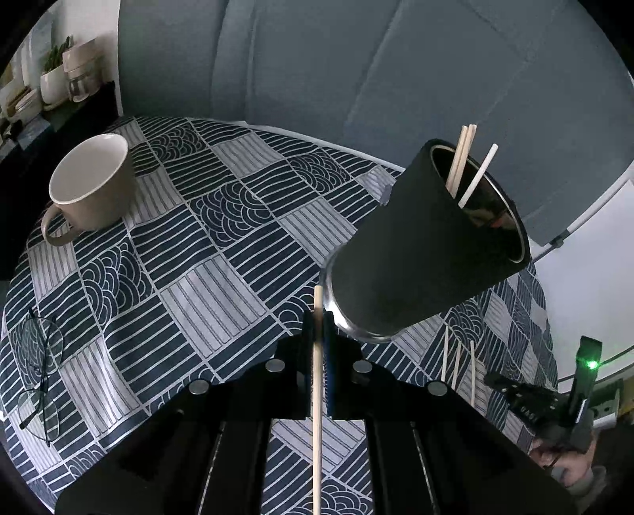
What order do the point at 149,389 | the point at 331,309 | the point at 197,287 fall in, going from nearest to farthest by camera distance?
the point at 149,389 → the point at 197,287 → the point at 331,309

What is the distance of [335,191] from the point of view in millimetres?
323

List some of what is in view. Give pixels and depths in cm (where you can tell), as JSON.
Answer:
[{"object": "tall black tumbler", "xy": [420, 254], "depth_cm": 13.6}, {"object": "blue-and-white patterned tablecloth", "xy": [206, 293], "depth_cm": 20.5}, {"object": "thin pale wooden chopstick", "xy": [317, 396]}, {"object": "beige ceramic mug", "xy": [93, 186]}]

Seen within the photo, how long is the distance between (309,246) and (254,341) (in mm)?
117

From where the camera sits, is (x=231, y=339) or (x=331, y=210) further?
(x=331, y=210)

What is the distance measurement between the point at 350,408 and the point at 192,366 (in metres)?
0.16

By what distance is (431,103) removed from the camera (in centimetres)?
28.0

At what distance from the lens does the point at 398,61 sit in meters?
0.23

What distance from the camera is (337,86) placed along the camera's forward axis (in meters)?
0.28

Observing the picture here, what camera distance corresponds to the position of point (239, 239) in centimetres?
24.2

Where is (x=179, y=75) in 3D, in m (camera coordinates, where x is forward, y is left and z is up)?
(0.241, 0.200, 0.269)

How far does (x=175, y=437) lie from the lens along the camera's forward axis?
0.04 m

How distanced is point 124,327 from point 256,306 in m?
0.13

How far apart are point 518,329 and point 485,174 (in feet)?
1.19

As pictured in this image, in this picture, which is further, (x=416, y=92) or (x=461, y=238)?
(x=416, y=92)

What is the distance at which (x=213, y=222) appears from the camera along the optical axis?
0.789 ft

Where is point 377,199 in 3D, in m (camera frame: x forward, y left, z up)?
(0.344, -0.091, 0.086)

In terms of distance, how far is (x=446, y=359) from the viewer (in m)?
0.25
